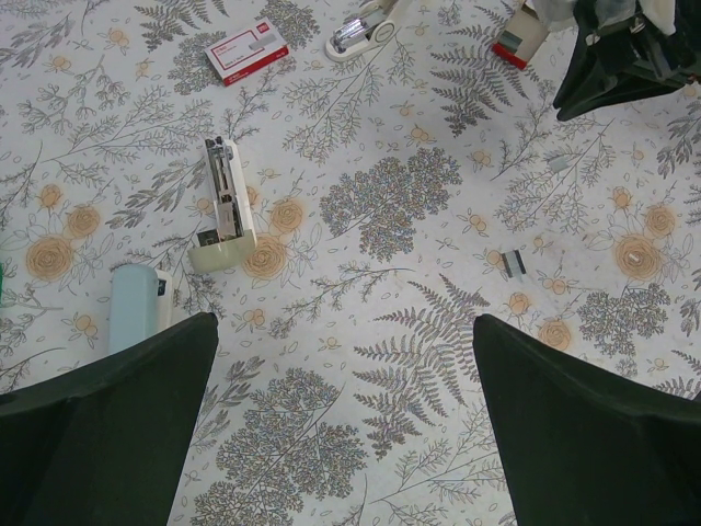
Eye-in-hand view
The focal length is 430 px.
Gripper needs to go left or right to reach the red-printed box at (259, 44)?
Should be left.
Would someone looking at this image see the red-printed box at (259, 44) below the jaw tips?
No.
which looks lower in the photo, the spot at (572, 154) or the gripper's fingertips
In the photo, the gripper's fingertips appear lower than the spot at (572, 154).
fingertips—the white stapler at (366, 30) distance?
34.3 centimeters away.
